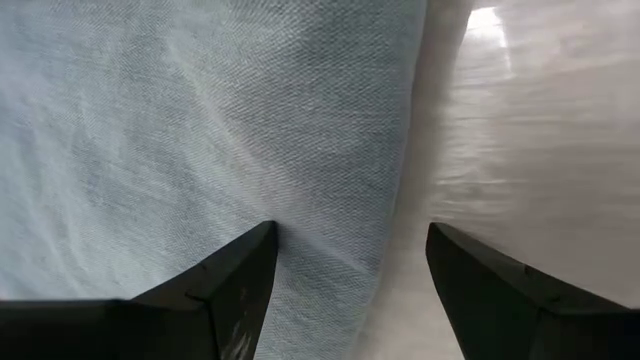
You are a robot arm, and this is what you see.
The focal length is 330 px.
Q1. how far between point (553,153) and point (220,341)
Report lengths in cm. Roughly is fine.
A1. about 10 cm

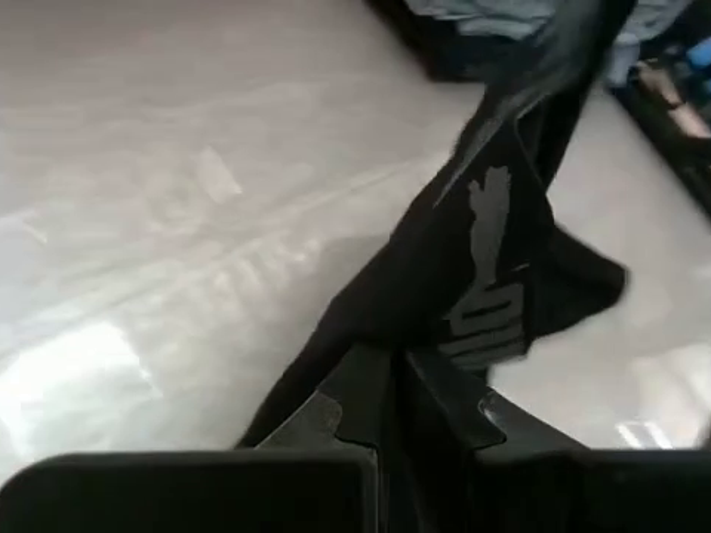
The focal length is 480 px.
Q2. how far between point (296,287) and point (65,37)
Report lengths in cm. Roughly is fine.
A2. about 23 cm

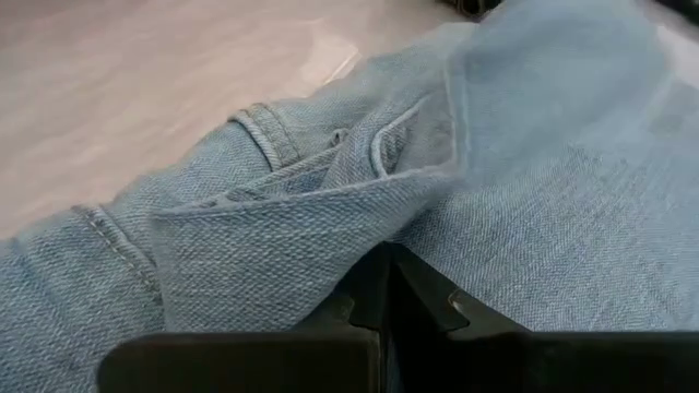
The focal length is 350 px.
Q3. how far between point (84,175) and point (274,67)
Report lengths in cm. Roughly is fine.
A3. about 10 cm

